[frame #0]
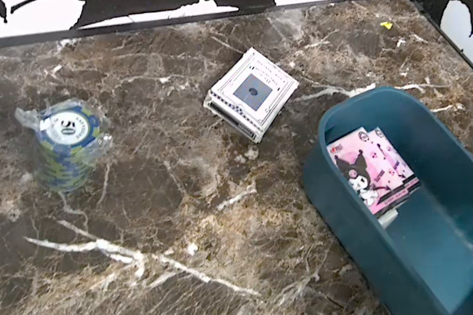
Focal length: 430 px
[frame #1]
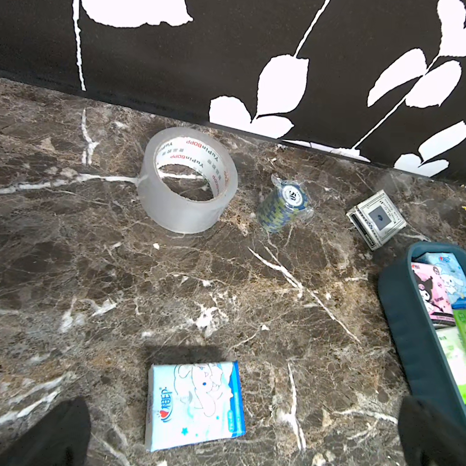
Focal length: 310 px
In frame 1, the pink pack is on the right.
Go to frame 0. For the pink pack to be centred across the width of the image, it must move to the left.
